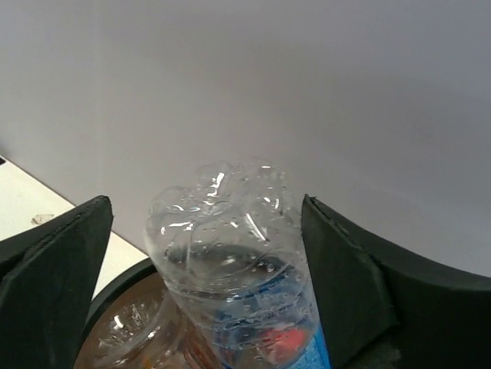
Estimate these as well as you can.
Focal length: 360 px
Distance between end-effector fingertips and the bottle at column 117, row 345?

I estimate 11.9 centimeters.

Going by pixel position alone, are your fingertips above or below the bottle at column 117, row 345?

In the photo, the fingertips are above the bottle at column 117, row 345.

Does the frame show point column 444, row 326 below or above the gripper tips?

Point column 444, row 326 appears below the gripper tips in the frame.

